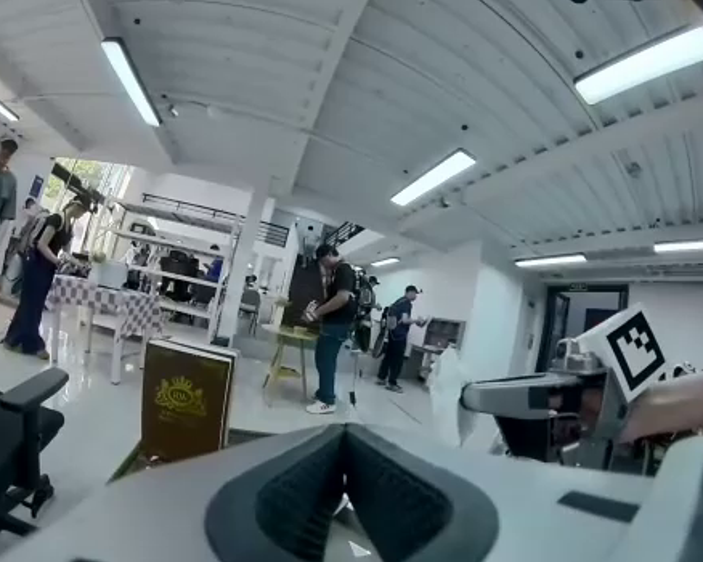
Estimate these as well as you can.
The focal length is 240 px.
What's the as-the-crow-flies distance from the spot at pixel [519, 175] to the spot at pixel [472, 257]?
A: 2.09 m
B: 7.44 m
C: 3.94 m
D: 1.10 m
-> A
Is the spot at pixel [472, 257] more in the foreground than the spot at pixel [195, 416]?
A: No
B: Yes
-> A
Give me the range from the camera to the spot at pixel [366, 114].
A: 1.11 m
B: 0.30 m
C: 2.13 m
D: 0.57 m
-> C
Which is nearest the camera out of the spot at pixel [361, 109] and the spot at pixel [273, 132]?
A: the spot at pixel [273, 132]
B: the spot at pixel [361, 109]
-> B
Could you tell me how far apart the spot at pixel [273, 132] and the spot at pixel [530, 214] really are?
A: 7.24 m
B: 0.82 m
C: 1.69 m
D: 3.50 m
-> D
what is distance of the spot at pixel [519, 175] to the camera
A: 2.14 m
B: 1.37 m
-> A
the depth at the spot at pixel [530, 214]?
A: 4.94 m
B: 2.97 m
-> B
